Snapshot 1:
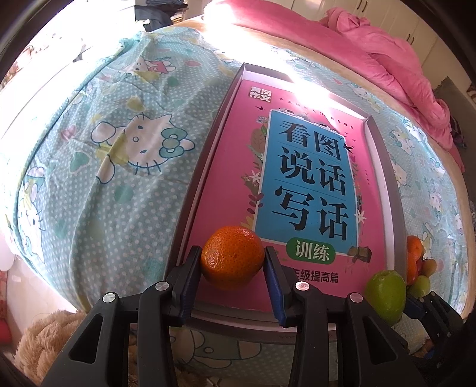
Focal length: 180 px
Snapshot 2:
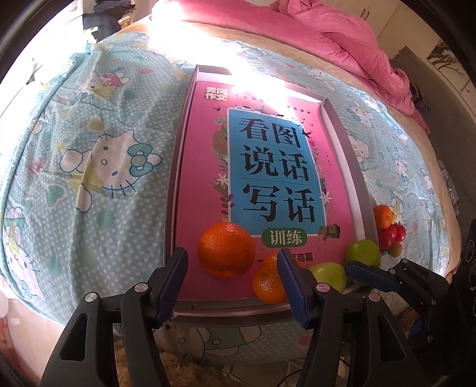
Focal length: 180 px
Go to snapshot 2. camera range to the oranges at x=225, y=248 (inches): 5
